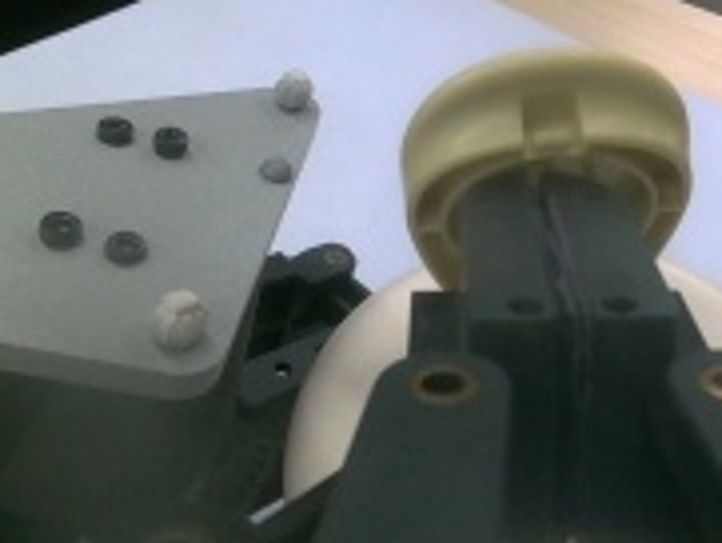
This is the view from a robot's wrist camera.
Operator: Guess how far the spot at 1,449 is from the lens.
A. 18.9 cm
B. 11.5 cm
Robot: B
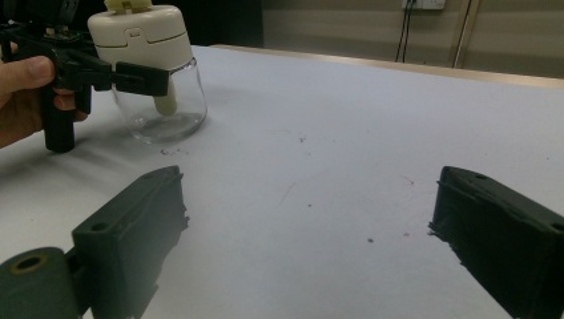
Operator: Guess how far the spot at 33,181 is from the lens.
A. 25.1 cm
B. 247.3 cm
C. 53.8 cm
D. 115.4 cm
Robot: A
